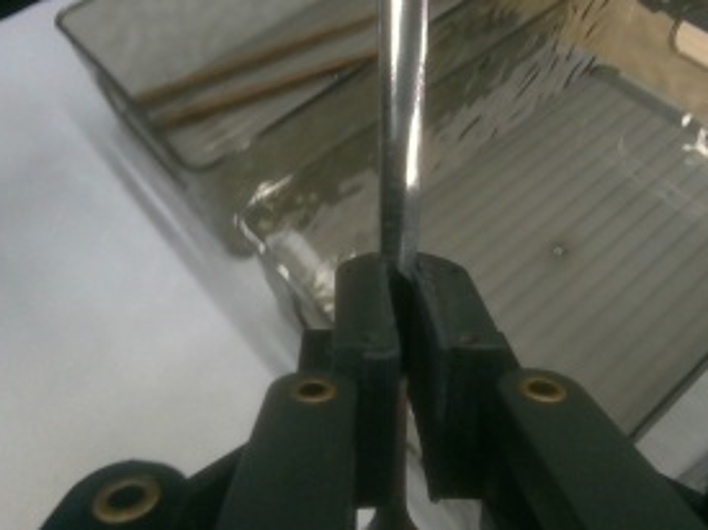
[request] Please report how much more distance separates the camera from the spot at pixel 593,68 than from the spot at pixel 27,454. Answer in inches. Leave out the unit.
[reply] 3.6
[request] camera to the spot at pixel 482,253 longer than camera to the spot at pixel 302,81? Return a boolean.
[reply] False
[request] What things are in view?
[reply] A black gripper, a shiny metal rod or handle, clear plastic containers, two thin brown sticks and a white surface.
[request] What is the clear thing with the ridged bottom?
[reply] It looks like a transparent plastic tray or container.
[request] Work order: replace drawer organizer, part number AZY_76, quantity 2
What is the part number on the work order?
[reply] AZY_76
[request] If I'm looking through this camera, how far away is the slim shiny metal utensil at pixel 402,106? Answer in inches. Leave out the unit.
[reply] 3.3
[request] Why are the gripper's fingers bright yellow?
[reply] The gripper's fingers aren't yellow; they are black or very dark.
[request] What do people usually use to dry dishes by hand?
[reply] A dish towel
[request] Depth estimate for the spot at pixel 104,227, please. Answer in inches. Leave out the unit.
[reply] 12.6
